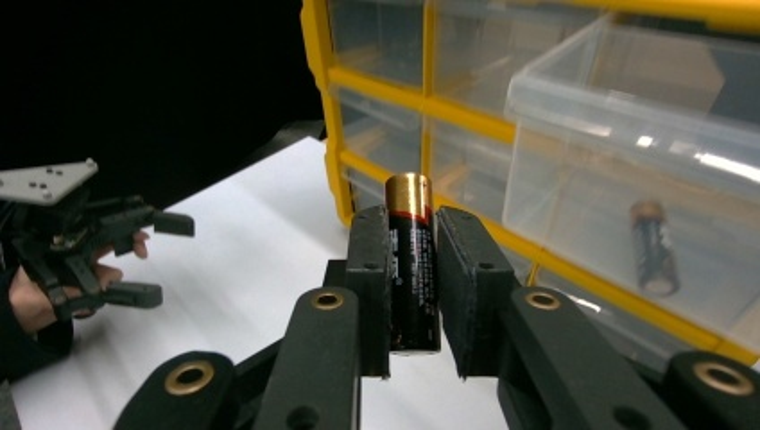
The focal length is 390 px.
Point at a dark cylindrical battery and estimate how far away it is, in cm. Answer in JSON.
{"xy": [414, 323], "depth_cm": 8.4}
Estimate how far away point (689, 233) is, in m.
0.141
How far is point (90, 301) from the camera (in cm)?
30.5
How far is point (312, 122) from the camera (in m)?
1.770
